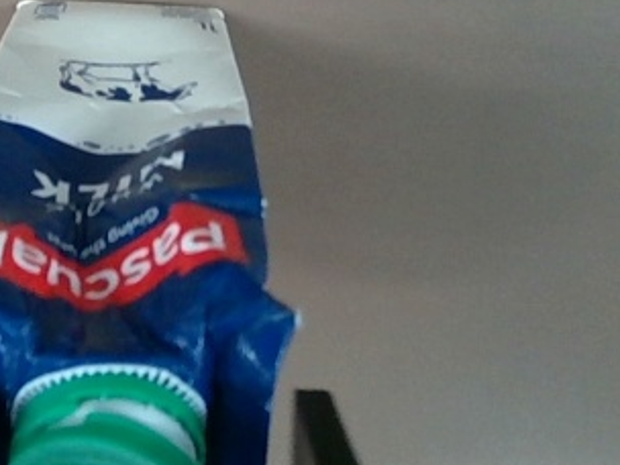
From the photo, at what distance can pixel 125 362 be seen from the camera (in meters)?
0.117

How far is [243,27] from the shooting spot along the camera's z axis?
0.929 ft

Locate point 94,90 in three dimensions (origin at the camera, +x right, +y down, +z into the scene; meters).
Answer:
(-0.056, -0.037, 0.197)

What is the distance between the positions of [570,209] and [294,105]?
0.420 ft

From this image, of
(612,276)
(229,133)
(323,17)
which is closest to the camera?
(229,133)

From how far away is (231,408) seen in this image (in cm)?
12.5

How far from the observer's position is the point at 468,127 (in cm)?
32.1

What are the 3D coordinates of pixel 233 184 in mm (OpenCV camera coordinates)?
(-15, -10, 157)

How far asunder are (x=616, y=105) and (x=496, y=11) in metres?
0.067

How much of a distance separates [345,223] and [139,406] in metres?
0.224

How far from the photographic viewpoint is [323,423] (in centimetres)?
14.5

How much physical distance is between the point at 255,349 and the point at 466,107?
21.5 centimetres

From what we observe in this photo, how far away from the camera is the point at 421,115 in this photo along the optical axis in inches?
12.38

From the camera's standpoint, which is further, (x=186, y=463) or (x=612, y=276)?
(x=612, y=276)

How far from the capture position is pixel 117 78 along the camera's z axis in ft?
0.672

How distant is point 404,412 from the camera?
1.286 ft

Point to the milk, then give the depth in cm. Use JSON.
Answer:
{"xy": [109, 321], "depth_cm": 12.5}

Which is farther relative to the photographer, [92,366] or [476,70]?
[476,70]
